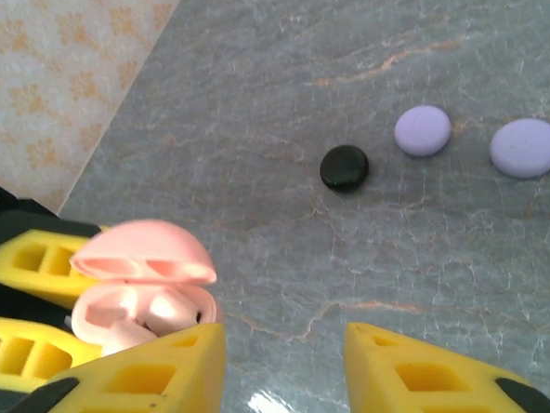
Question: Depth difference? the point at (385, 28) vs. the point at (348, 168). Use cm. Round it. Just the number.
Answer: 6

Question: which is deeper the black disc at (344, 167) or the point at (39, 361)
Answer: black disc at (344, 167)

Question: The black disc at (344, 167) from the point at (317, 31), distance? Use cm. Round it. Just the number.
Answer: 22

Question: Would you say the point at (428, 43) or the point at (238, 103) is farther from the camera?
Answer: point at (238, 103)

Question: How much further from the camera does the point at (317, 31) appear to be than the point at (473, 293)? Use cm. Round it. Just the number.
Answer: 18

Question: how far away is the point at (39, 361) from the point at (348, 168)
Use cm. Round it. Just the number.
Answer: 29

